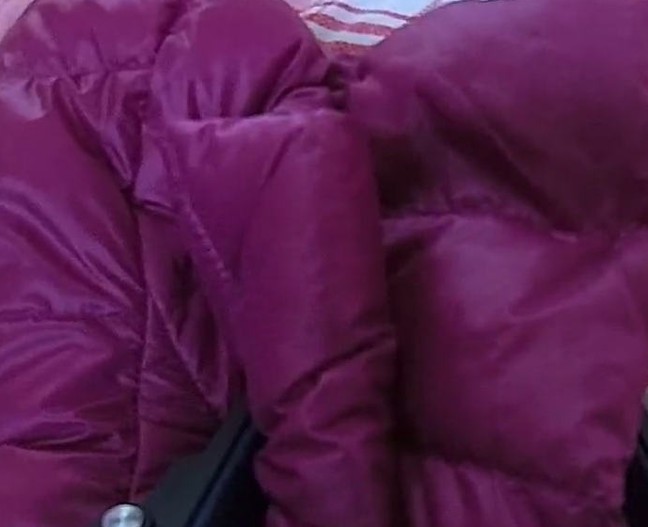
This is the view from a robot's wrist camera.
**Question:** Which is closer to where the photo was taken from, the surface at (x=565, y=391) or the surface at (x=254, y=74)?
**Answer:** the surface at (x=565, y=391)

**Question:** Tell me the distance between the camera and the surface at (x=363, y=359). Answer in metres.
**Answer:** 0.085 m

**Question:** Where along the depth axis is the surface at (x=364, y=183), counting from the camera in metres?
**Answer:** 0.095 m

**Question:** For the log: distance between the surface at (x=364, y=183) and the surface at (x=92, y=491) in metres?
**Answer:** 0.082 m

